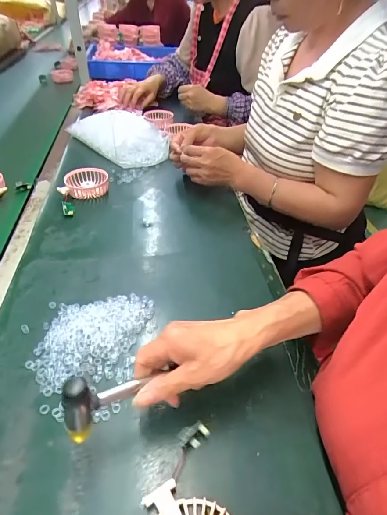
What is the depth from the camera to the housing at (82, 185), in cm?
71.4
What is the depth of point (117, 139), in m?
0.847
